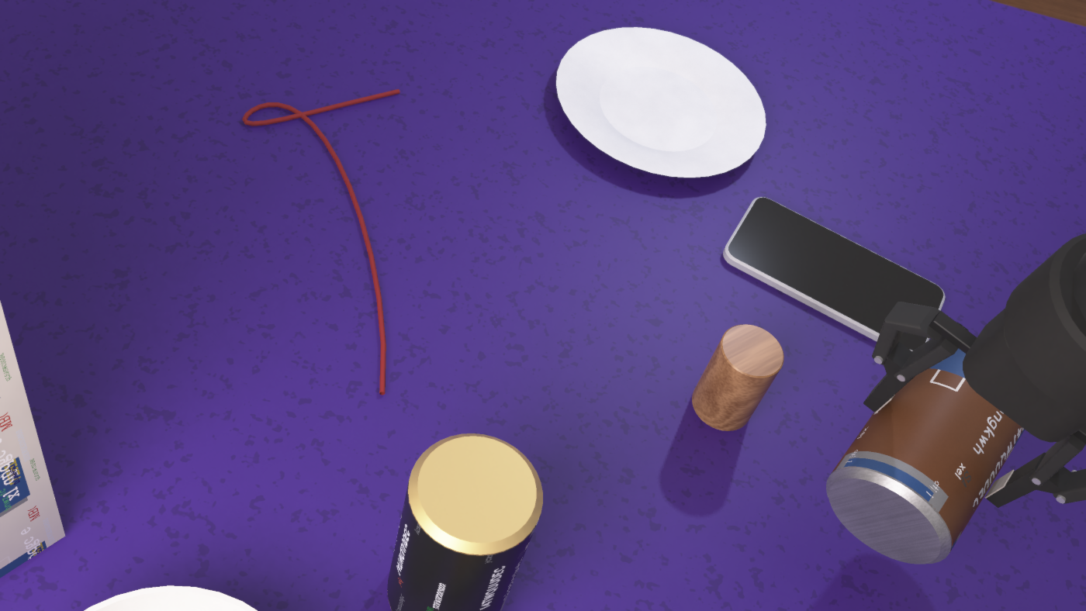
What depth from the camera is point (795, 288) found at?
841 millimetres

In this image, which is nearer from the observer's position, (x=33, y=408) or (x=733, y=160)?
(x=33, y=408)

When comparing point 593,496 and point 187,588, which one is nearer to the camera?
point 187,588

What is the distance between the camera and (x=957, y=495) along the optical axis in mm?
618

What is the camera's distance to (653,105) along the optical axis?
0.940m

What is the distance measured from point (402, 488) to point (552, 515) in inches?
3.58

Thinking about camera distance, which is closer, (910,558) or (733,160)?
(910,558)

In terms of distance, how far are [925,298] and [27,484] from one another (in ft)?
2.017

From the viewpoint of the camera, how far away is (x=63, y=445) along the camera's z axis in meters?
0.667

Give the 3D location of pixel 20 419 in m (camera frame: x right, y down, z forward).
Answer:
(-0.239, 0.052, 0.534)

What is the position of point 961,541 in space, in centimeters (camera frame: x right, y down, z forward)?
(26.7, 15.1, 74.5)

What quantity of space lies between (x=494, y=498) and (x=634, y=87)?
0.483 metres

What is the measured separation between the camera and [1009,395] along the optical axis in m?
0.552

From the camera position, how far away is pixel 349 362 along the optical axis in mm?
738

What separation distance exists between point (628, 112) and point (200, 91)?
328mm

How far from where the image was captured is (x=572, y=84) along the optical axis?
92.4 cm

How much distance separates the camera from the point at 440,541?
0.546 meters

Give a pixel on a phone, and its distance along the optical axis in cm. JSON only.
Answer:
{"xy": [826, 270], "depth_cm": 85.8}
